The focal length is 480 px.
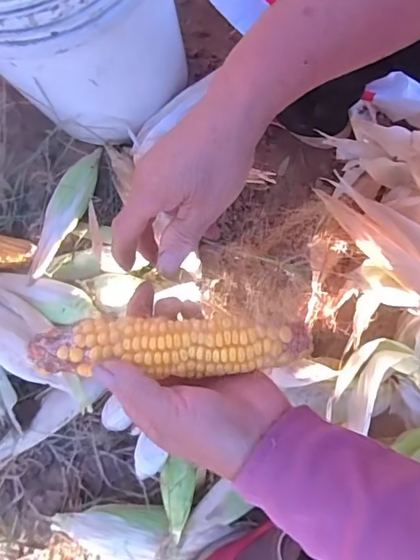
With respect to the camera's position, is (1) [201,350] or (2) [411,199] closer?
(1) [201,350]

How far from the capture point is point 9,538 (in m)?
0.734

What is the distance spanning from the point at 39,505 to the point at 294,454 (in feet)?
1.852

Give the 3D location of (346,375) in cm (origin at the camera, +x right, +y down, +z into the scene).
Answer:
(19.5, 12.9, 70.1)

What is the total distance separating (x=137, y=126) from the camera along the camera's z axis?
2.417ft

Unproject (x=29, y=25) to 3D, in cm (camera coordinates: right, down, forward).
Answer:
(-18.5, -26.2, 46.6)

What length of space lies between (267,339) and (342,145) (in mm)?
401

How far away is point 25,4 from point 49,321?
0.422m

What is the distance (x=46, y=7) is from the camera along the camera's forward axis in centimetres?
44.8

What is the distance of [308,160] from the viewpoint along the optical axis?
0.747 metres

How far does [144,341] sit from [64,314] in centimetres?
42.0

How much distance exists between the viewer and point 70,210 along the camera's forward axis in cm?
76.7

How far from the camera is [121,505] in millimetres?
739

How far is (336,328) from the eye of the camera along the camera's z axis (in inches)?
27.24

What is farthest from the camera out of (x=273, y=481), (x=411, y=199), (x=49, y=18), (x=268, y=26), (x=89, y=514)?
(x=89, y=514)

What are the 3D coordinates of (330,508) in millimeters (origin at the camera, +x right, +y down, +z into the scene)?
(68, 123, 285)

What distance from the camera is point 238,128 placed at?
0.931 feet

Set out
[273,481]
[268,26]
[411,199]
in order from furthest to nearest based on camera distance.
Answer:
[411,199] → [273,481] → [268,26]

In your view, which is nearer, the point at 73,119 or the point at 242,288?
the point at 73,119

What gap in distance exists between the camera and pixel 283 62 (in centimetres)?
26.7

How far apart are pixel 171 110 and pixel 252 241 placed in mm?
243

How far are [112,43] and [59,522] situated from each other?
63.2cm

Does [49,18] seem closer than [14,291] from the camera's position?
Yes
